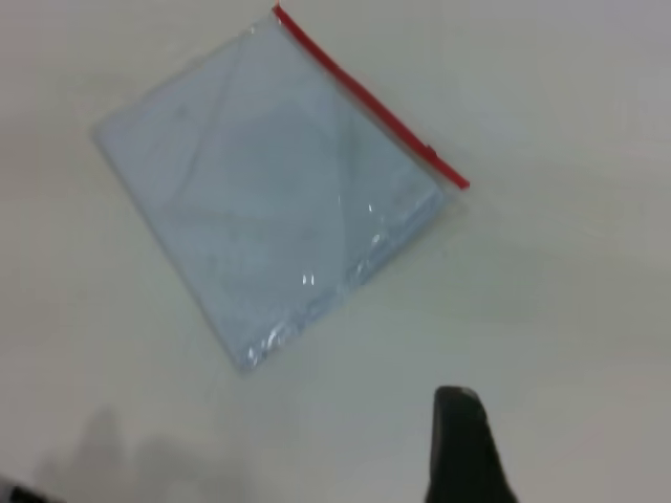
Prompt: Do you know how wide the whole bag located at (273,199) is?
Response: 235 millimeters

